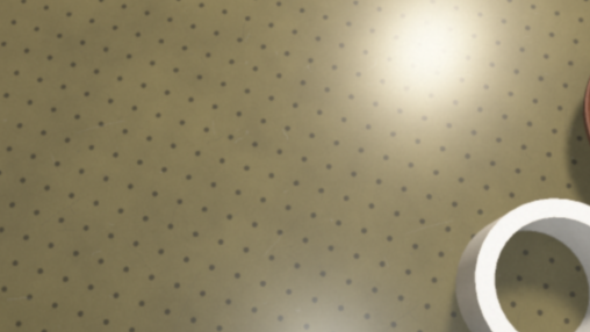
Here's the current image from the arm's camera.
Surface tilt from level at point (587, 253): 90 deg
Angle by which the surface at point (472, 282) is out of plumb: 2 deg
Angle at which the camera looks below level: 74 deg
